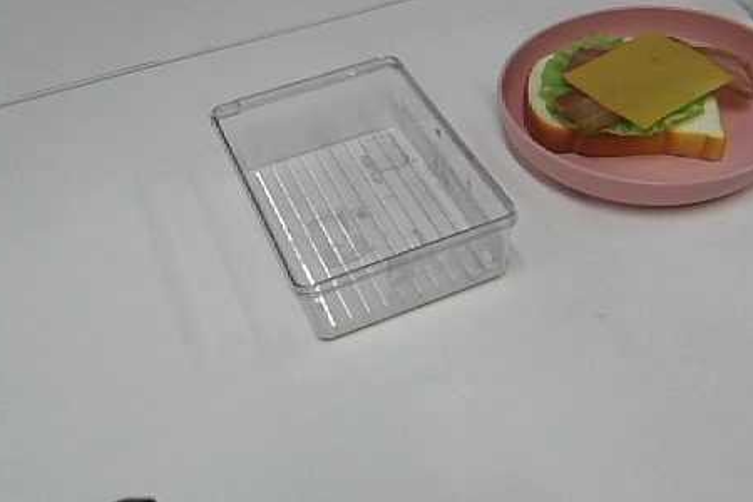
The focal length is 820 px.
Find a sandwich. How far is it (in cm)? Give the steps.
Position in the image: (623, 96)
Edges: (526, 89), (717, 97)
Size in pixels = √((717 − 526)² + (97 − 89)²) = 191 px
Actual size ≈ 13.0 cm
Distance = focal length × actual size ÷ size in pixels = 820 × 13.0 ÷ 191 = 55.8 cm
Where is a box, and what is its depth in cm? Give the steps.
Position in the image: (385, 220)
Edges: (269, 233), (460, 141)
Size in pixels = √((460 − 269)² + (233 − 141)²) = 212 px
Actual size ≈ 13.6 cm
Distance = focal length × actual size ÷ size in pixels = 820 × 13.6 ÷ 212 = 52.6 cm
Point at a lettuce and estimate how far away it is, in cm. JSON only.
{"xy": [553, 77], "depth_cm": 58.6}
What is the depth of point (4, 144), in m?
0.61
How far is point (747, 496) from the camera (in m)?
0.40
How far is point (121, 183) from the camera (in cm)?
57.4
